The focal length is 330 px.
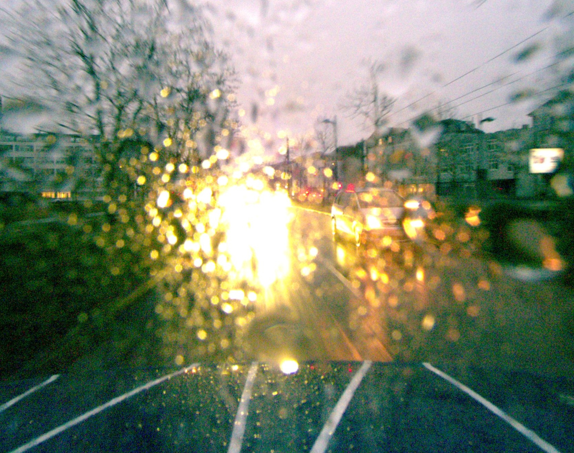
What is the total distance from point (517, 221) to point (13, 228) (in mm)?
22144

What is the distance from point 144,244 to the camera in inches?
380

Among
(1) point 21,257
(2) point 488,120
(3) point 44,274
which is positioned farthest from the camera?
(2) point 488,120

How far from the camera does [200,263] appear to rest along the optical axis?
810 cm

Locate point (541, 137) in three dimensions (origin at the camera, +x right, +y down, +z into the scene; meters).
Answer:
(38.01, -13.69, 53.01)

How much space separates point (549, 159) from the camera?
36.7 m

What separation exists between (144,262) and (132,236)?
479 cm

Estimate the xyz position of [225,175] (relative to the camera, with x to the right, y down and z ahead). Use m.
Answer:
(-9.45, -7.78, 49.17)

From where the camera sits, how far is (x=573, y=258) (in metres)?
6.54

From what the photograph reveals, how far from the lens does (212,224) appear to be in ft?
51.3

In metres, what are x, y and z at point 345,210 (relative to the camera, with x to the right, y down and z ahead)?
(1.70, -0.50, 10.13)

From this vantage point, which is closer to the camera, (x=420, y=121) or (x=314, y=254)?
(x=314, y=254)

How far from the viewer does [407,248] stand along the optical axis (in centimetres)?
935

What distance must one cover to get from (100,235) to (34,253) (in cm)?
356

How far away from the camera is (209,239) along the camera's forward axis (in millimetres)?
12235

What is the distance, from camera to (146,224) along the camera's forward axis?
16.9 m

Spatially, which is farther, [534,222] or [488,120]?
[488,120]

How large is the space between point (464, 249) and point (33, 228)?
16696 millimetres

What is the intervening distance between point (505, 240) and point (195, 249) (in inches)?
343

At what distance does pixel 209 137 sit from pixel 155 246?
21.3 metres

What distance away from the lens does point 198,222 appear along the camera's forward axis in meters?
17.1

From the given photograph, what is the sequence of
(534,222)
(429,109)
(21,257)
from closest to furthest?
(21,257), (534,222), (429,109)

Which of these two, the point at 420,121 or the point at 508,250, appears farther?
the point at 420,121
